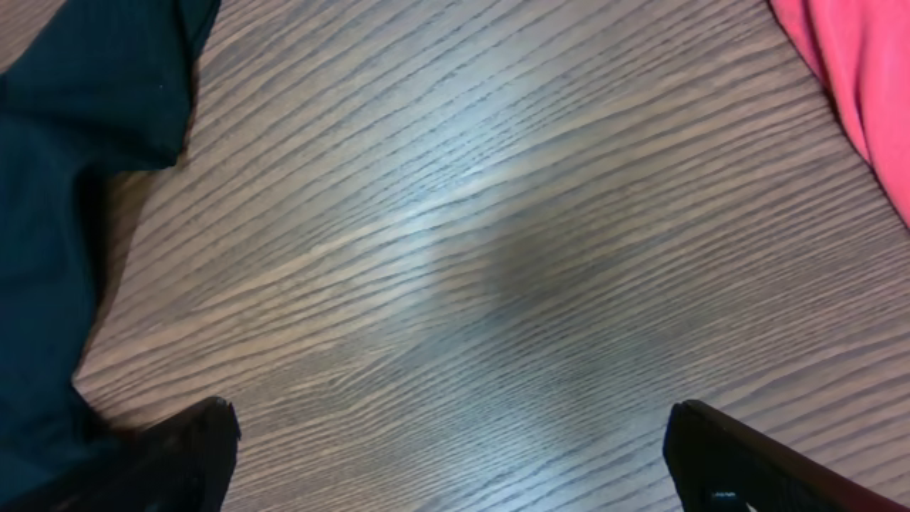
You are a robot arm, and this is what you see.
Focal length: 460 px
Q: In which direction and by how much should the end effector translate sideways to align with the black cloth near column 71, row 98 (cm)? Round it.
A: Left: 22 centimetres.
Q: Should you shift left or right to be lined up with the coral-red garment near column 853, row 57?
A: Right.
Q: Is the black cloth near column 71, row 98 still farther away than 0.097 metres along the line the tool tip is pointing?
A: Yep.
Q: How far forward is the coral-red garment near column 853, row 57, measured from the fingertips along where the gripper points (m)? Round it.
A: Around 0.16 metres.
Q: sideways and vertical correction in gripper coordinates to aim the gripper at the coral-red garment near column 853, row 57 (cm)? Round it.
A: Right: 19 centimetres and up: 7 centimetres.
